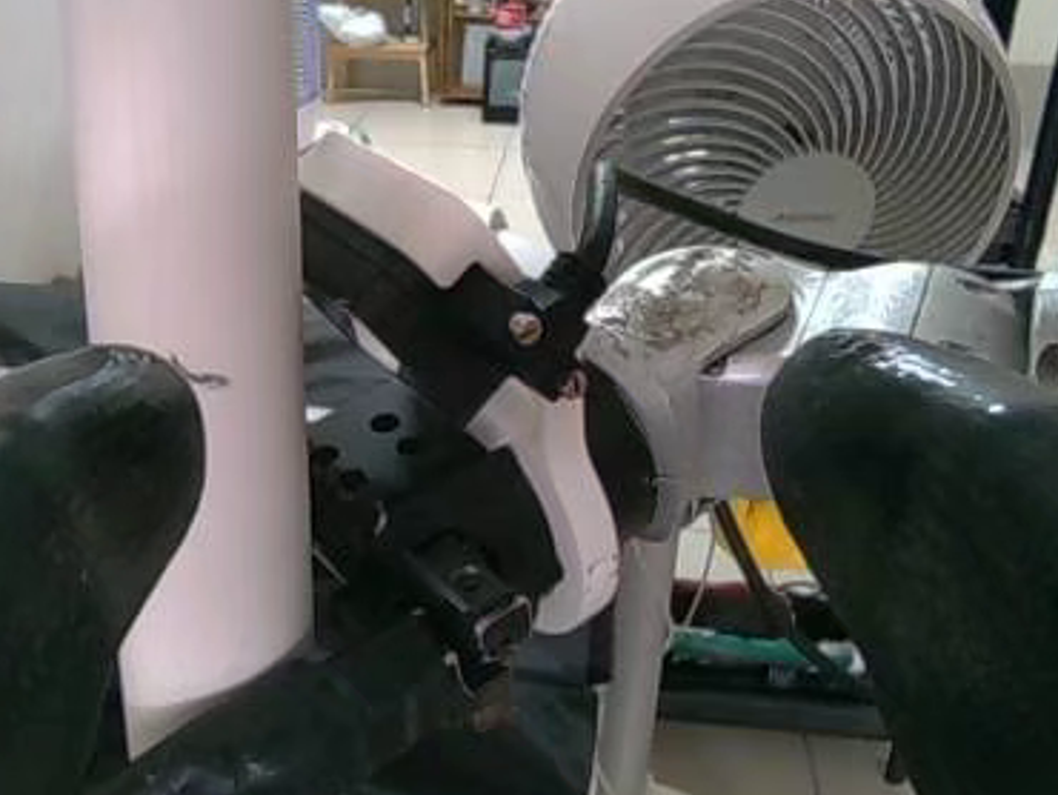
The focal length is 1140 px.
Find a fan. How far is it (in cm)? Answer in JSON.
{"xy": [776, 55], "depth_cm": 45.9}
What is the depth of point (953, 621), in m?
0.073
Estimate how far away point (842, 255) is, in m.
0.278
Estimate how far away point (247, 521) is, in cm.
19.3
